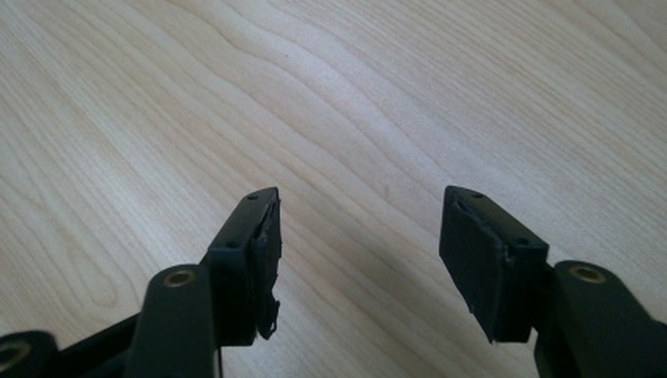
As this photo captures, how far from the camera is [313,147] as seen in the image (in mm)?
143

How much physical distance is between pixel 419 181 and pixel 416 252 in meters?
0.03

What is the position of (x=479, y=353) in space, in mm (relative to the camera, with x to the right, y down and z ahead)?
(53, 59, 123)

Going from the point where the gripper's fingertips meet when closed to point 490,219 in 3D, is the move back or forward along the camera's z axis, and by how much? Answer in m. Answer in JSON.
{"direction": "back", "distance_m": 0.034}

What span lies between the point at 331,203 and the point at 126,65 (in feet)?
0.38

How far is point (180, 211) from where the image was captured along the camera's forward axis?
0.14 meters

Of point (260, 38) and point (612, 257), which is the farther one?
point (260, 38)

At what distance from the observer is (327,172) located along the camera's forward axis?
14.0 centimetres

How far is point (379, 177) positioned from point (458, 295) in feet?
0.18

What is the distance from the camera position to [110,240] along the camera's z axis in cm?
13.7

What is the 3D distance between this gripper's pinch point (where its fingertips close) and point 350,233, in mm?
24

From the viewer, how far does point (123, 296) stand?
0.433 ft

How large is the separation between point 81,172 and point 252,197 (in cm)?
9.8

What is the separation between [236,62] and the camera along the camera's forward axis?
0.504 ft

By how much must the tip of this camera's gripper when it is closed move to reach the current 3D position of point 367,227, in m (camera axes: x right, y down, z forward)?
(0.005, 0.007, 0.022)

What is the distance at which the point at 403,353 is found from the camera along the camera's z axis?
12.4 cm

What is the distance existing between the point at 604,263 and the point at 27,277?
225 millimetres

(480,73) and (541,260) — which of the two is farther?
(480,73)

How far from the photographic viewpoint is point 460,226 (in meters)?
0.09

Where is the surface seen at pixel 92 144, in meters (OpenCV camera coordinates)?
(-0.104, -0.020, 0.147)

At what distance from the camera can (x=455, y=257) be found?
3.63 inches

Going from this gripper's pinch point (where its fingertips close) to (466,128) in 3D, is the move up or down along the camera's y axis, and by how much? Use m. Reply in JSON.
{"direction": "up", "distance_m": 0.034}

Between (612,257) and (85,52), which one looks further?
(85,52)

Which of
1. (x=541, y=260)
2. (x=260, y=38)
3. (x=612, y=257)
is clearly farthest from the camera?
(x=260, y=38)

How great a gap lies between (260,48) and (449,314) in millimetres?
137

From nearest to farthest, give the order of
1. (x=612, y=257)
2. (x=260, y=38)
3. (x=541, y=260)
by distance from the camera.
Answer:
(x=541, y=260) → (x=612, y=257) → (x=260, y=38)

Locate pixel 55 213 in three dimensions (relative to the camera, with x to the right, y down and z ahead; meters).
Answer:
(-0.115, 0.010, 0.141)
